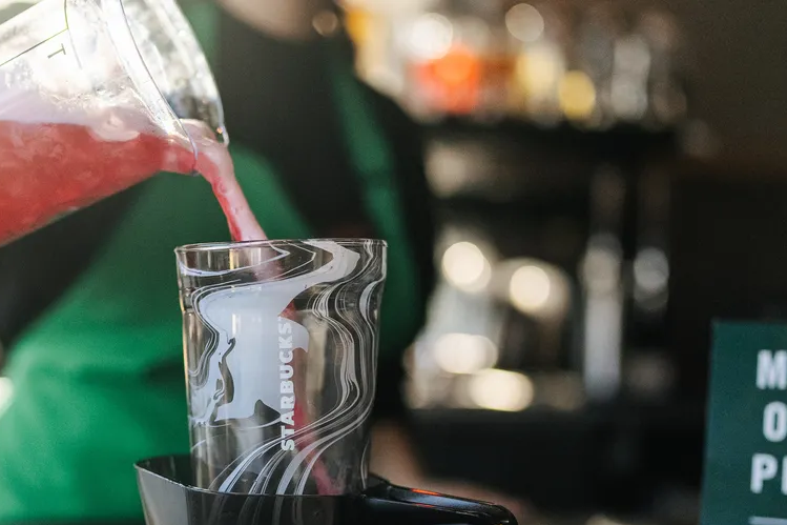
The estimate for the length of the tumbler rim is 90 millimeters.
